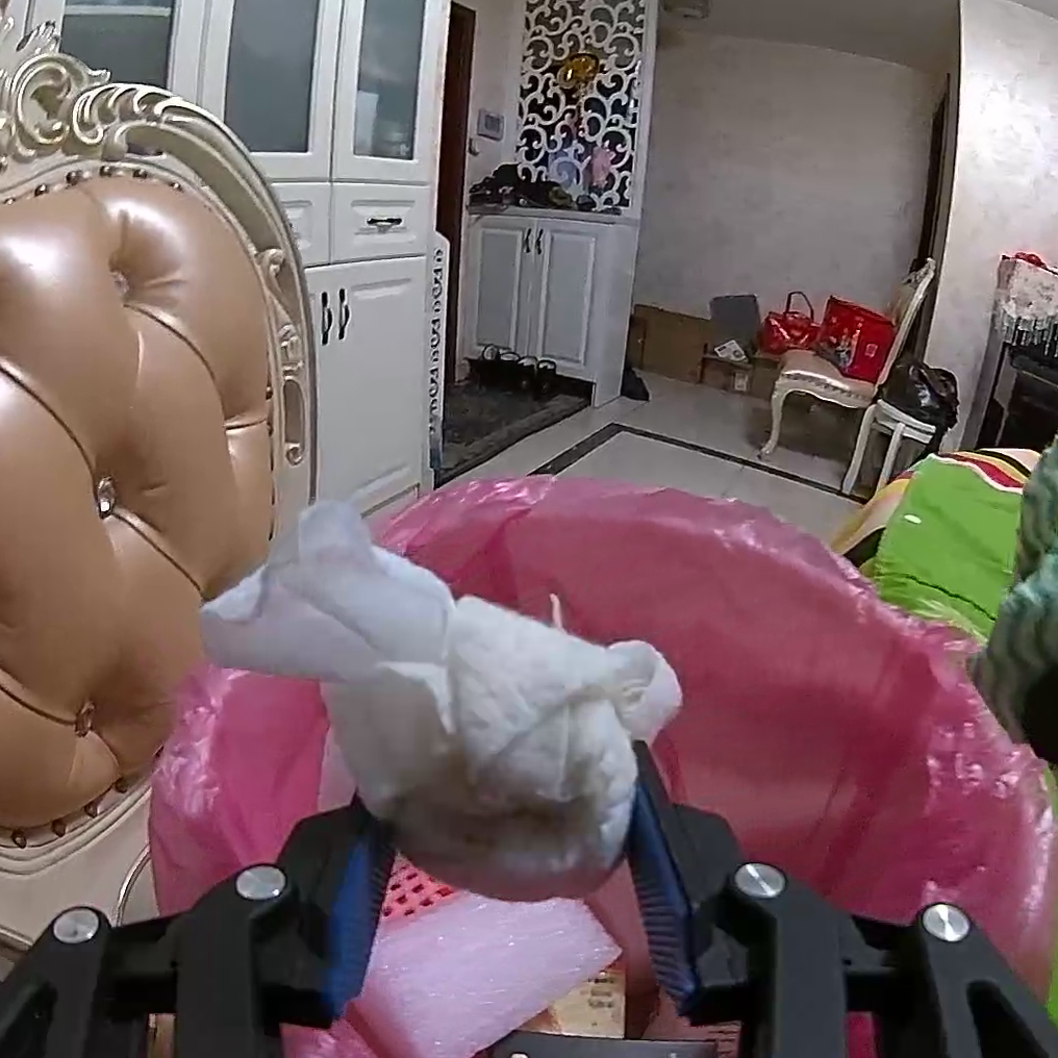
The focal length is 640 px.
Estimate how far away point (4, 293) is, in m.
0.212
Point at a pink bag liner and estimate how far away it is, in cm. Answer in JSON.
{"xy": [828, 670], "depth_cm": 22.1}
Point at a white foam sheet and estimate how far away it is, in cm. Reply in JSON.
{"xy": [484, 972], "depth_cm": 18.6}
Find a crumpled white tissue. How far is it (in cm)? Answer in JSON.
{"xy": [474, 711], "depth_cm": 8.9}
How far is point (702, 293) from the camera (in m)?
3.570
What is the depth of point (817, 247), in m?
3.026
